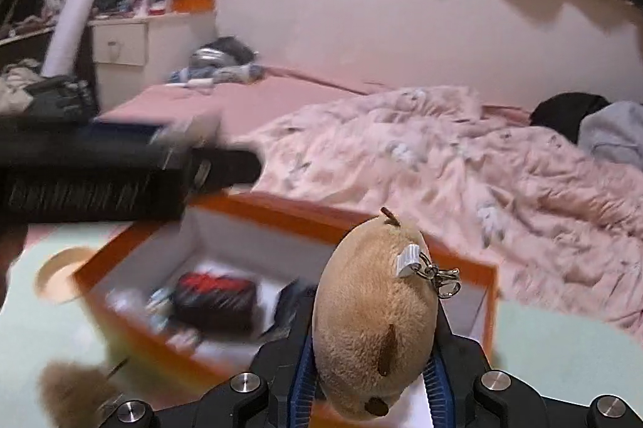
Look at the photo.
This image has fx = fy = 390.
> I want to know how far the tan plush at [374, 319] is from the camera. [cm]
8.3 cm
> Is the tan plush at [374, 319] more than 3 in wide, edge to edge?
no
